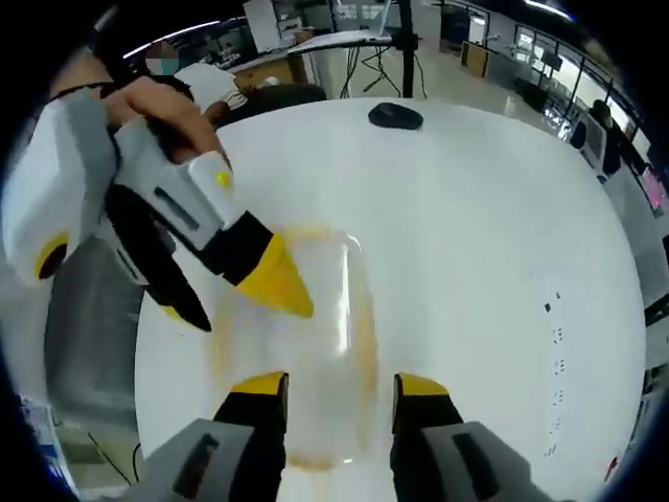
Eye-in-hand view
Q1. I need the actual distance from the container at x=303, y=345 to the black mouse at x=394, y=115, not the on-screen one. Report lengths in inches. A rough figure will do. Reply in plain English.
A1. The container at x=303, y=345 and the black mouse at x=394, y=115 are 16 in apart.

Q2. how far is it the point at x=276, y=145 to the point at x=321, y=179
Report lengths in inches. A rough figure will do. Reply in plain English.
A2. From the point at x=276, y=145 to the point at x=321, y=179 it is 6 in.

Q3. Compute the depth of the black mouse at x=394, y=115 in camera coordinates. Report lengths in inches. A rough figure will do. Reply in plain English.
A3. Judging by eye, the black mouse at x=394, y=115 is 13 in from the camera.

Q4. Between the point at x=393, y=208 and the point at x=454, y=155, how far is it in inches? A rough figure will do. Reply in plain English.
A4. In the real scene, the point at x=454, y=155 and the point at x=393, y=208 are separated by 7 in, point to point.

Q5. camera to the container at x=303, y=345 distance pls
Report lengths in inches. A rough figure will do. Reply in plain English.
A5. From the lens, the container at x=303, y=345 is about 8 in away.

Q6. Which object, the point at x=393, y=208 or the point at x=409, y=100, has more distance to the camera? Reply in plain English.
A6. Depth comparison of the point at x=393, y=208 and the point at x=409, y=100: the farther is the point at x=409, y=100.

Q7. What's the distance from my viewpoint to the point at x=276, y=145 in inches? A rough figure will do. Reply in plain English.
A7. The distance from the camera to the point at x=276, y=145 comes out to 14 in.

